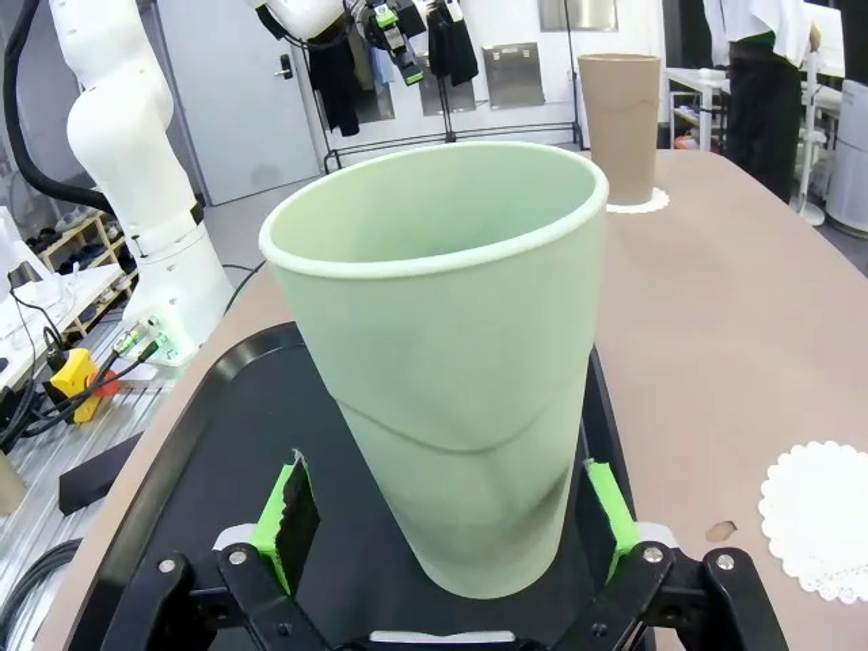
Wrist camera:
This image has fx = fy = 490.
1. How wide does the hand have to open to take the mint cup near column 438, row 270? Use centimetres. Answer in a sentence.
The real-world width of the mint cup near column 438, row 270 is close to 7.0 centimetres.
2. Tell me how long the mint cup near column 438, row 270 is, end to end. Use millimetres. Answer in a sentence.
The longest visible dimension of the mint cup near column 438, row 270 is 125 millimetres.
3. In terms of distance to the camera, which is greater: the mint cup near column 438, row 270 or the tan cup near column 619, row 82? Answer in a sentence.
Of the pair the mint cup near column 438, row 270 and the tan cup near column 619, row 82, the one farther out is the tan cup.
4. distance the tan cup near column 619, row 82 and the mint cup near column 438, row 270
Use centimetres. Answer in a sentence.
As the crow flies, the tan cup near column 619, row 82 to the mint cup near column 438, row 270 is 42.7 centimetres.
